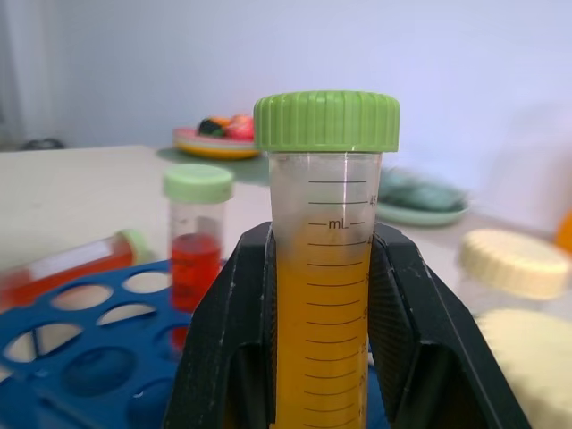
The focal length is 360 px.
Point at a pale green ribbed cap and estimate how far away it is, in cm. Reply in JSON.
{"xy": [313, 121], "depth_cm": 7.2}
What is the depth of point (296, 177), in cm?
7.9
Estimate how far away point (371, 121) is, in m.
0.074
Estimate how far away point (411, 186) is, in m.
0.483
